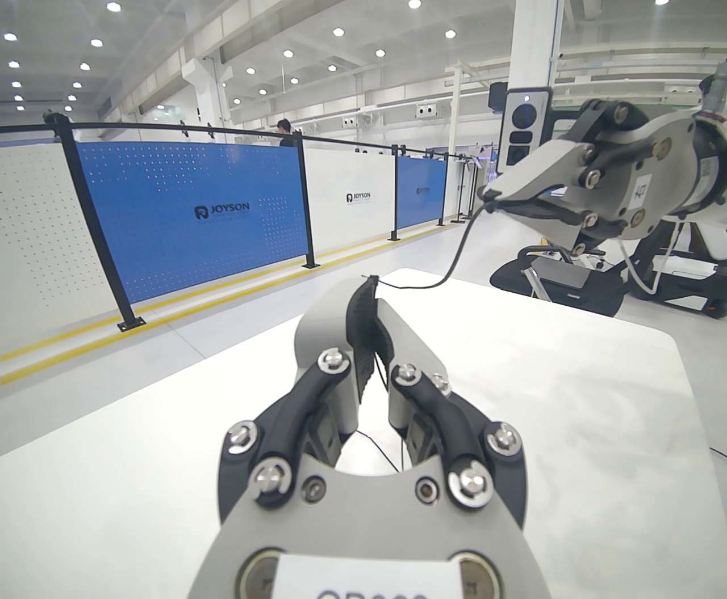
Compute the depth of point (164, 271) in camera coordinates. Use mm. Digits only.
1685

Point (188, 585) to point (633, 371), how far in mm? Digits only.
556

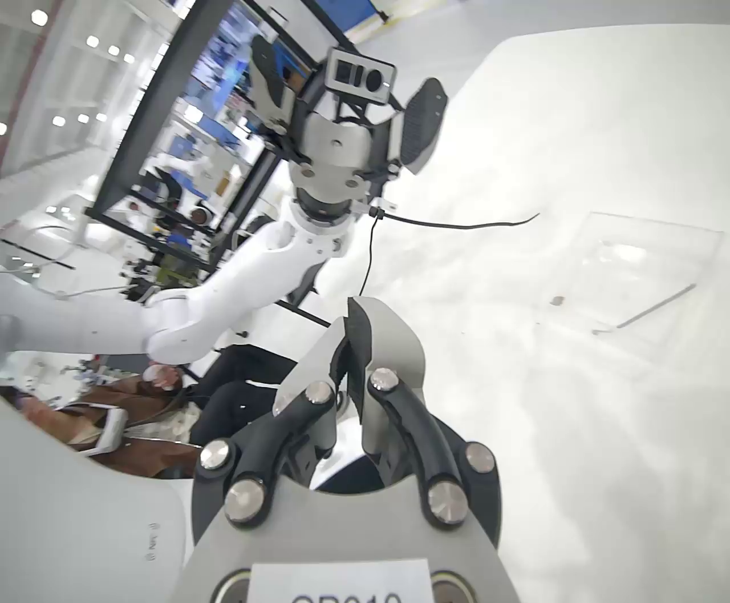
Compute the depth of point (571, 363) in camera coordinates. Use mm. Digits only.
233

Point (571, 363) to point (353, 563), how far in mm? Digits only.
264

